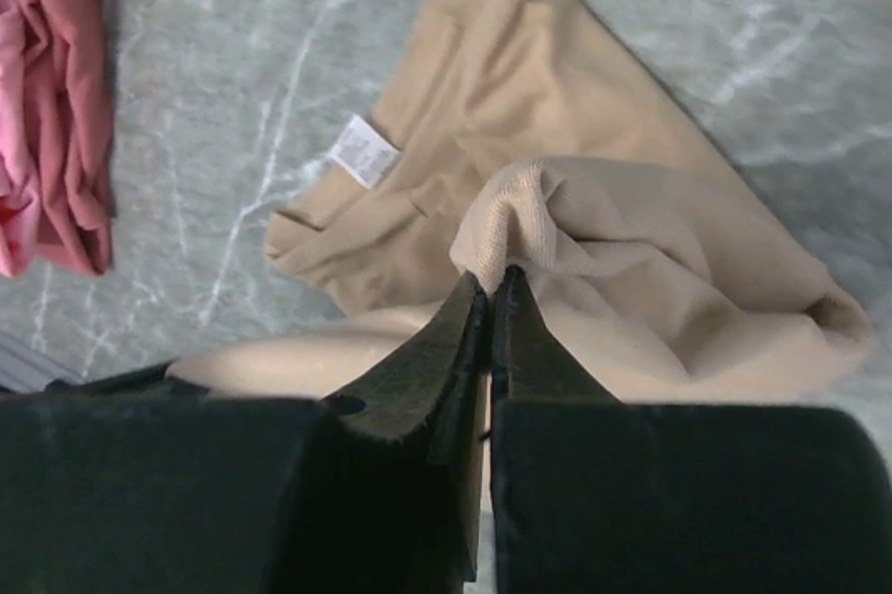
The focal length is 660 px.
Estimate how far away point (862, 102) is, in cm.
25.2
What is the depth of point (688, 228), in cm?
23.1
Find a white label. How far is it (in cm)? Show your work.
Pixel: (362, 153)
Edge pixels: (341, 134), (386, 171)
Apparent size = √((386 − 341)² + (171 − 134)²) = 58 px
Real size ≈ 3.2 cm
Distance = focal length × real size ÷ apparent size = 660 × 3.2 ÷ 58 = 36.4 cm
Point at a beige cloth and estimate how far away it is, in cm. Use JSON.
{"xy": [670, 283], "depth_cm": 22.7}
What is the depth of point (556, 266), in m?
0.169
